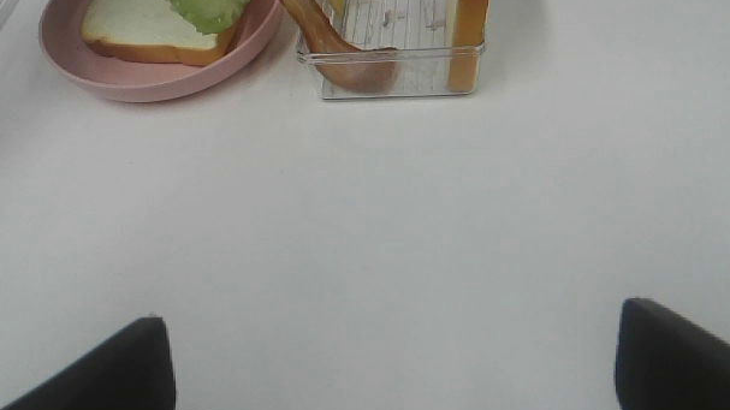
Input: Tell me whether the jaws would still fall short of the pink plate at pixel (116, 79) once pushed 20 cm along their axis. (Y/N)
Output: Y
Input: How far to the left or right of where the gripper is pointing is the pink plate?
Output: left: 20.8 cm
